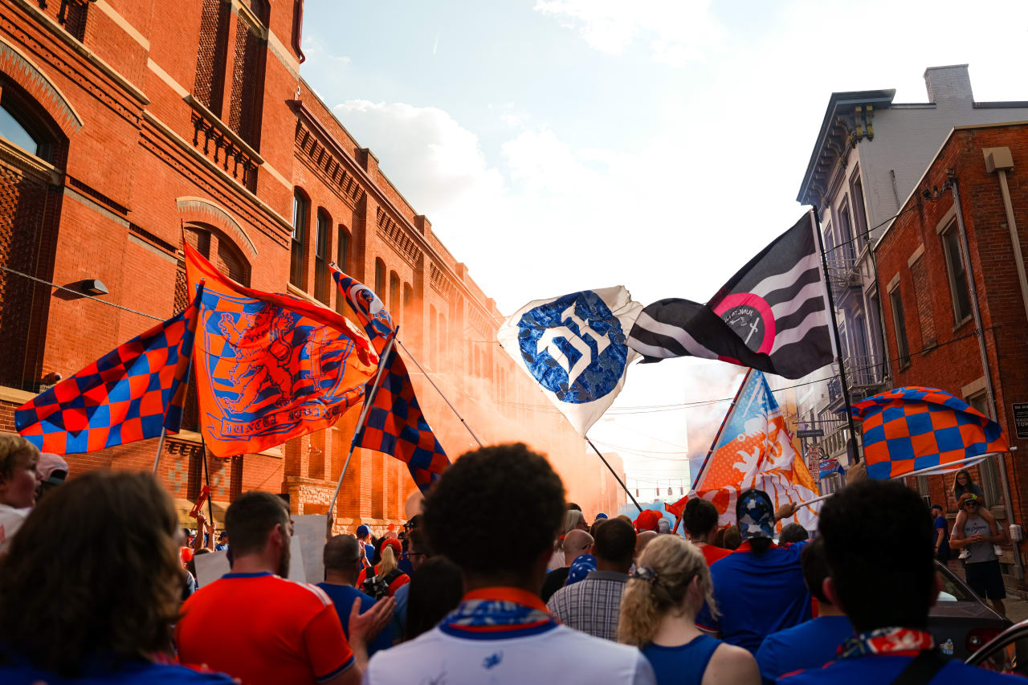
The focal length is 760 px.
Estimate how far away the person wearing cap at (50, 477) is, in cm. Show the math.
Endpoints: (41, 452), (40, 498)
Physical size ≈ 26.4 cm
Size in pixels = √((41 - 40)² + (498 - 452)²) = 46 px
Distance = focal length · physical size / size in pixels = 760 · 26.4 / 46 = 436.2 cm
